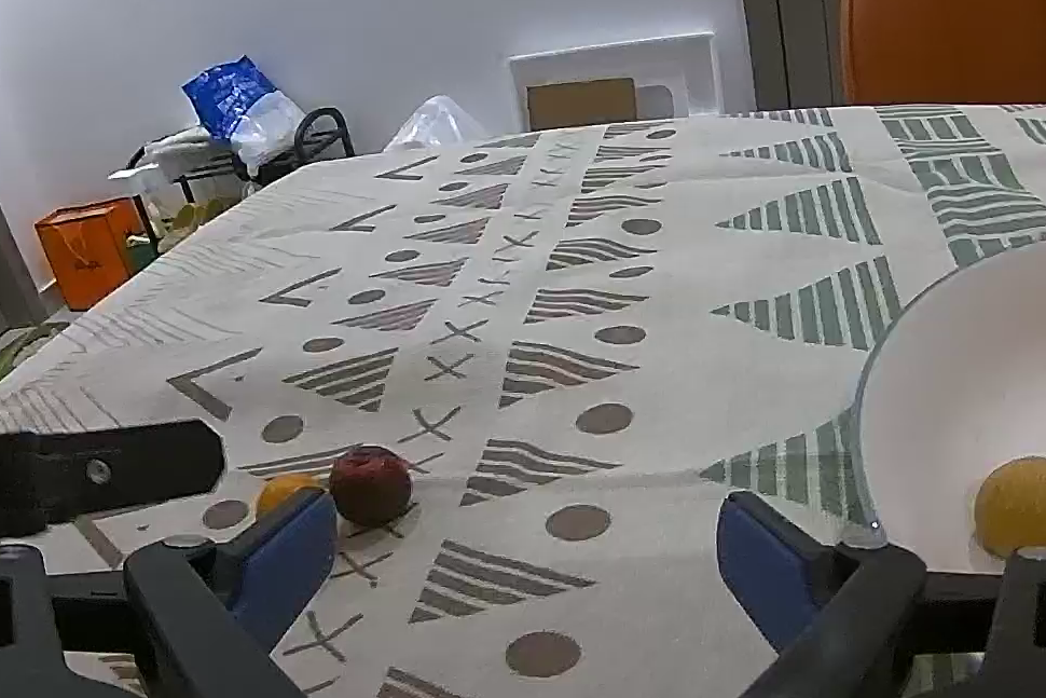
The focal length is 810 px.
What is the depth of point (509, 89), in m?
1.82
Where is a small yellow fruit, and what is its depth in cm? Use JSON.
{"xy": [1031, 500], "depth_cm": 16.0}
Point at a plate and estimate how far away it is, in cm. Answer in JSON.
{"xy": [989, 368], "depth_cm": 20.9}
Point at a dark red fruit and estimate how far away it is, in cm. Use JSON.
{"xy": [372, 480], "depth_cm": 24.0}
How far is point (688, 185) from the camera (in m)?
0.41
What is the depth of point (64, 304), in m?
2.52
